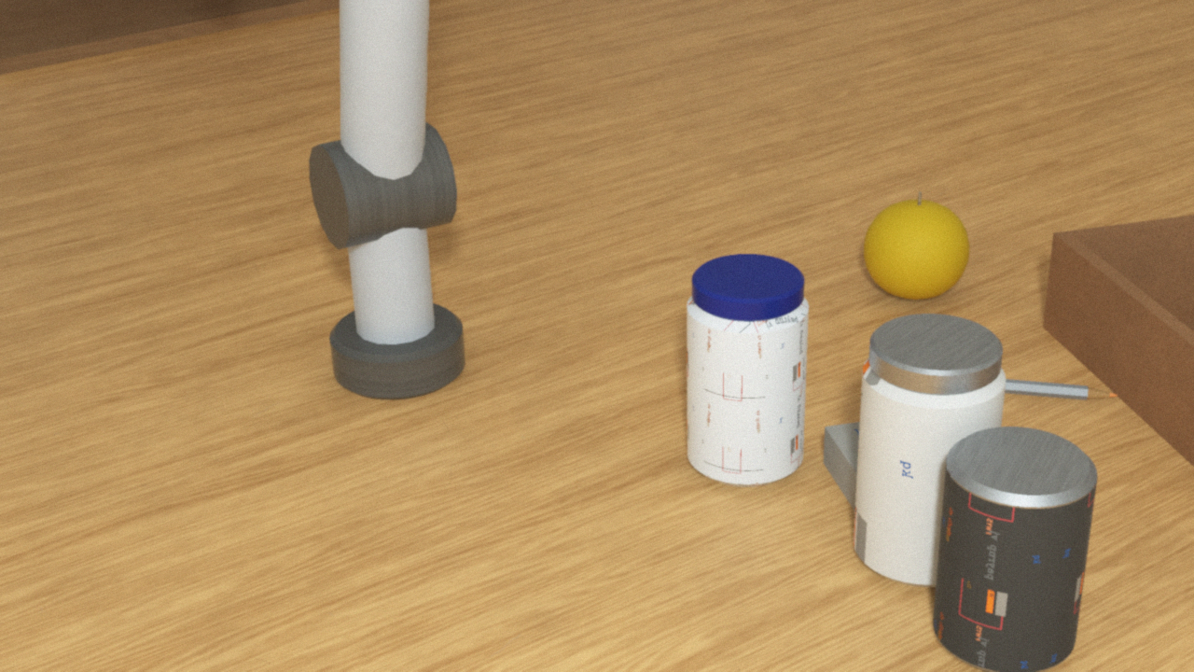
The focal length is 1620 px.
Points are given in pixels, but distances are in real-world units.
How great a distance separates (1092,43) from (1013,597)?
1.120 m

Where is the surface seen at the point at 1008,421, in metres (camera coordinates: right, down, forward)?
(0.270, 0.056, 1.065)

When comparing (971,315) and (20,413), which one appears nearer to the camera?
(20,413)

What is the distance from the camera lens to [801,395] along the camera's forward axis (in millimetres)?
989

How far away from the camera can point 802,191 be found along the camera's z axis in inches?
56.09

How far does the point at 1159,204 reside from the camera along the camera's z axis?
1377 millimetres

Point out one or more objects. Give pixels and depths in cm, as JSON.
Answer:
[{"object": "jar", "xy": [746, 369], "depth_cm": 95.8}]

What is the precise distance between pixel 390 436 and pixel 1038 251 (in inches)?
21.93

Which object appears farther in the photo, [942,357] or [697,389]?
[697,389]

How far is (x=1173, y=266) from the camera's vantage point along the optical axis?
3.846ft

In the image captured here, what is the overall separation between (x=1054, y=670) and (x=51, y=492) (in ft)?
2.006

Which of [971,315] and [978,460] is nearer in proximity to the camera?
[978,460]

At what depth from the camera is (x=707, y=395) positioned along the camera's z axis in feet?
3.209

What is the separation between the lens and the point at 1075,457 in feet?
2.677

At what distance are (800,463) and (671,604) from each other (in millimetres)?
159

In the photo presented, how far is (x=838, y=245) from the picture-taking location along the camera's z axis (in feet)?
4.337

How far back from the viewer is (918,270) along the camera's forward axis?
1.188 m

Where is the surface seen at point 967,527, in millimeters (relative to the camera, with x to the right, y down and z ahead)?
(185, 95, 808)
